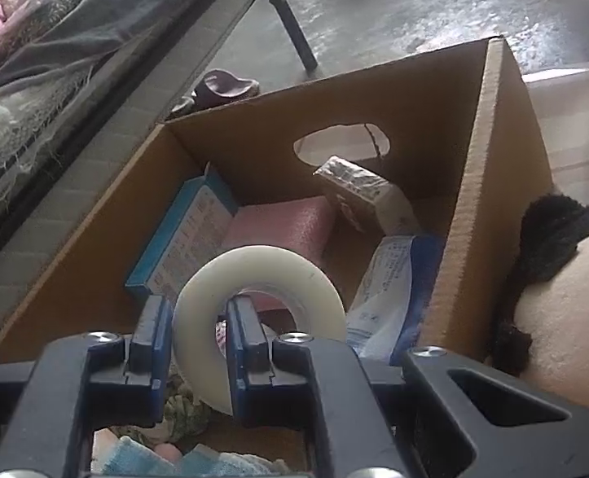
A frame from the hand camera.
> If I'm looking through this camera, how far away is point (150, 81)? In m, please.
Estimated at 1.094 m.
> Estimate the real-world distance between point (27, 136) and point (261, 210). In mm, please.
~480 mm
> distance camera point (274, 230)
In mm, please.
Somewhere near 440 mm.
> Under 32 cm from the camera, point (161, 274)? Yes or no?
No.
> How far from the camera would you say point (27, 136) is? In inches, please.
Roughly 30.7 in.
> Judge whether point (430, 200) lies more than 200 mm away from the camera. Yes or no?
Yes.
